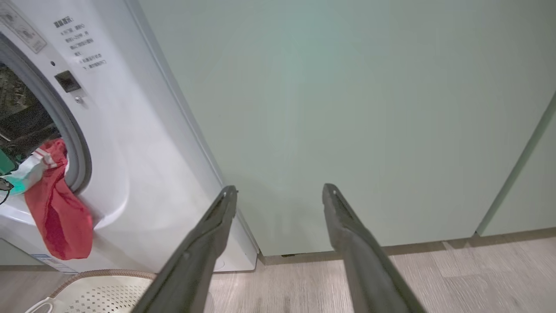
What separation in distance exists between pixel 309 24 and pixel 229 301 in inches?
21.23

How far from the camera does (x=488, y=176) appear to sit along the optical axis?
0.294m

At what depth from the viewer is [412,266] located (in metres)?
0.448

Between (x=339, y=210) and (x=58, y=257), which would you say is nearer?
(x=339, y=210)

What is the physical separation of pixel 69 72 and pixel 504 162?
0.563 m

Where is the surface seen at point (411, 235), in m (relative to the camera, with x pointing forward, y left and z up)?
(0.387, -0.248, -0.144)

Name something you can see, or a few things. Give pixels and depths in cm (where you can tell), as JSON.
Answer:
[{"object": "grey ring", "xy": [77, 143]}, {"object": "pale green cabinet", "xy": [348, 109], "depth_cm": 23.6}, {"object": "washing machine", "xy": [143, 152], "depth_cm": 27.4}]

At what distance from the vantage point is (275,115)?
24.3 centimetres

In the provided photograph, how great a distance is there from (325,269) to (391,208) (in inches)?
9.30

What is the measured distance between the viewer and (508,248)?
0.427 meters

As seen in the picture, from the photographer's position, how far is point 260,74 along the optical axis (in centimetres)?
21.5

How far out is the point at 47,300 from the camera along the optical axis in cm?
39.0

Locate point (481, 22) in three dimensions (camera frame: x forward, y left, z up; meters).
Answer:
(0.181, -0.187, 0.125)

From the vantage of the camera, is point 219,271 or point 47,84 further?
point 219,271

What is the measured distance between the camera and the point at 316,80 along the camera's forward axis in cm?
21.7

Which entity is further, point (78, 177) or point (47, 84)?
point (78, 177)

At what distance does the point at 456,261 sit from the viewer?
17.12 inches

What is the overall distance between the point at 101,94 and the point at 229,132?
145 millimetres
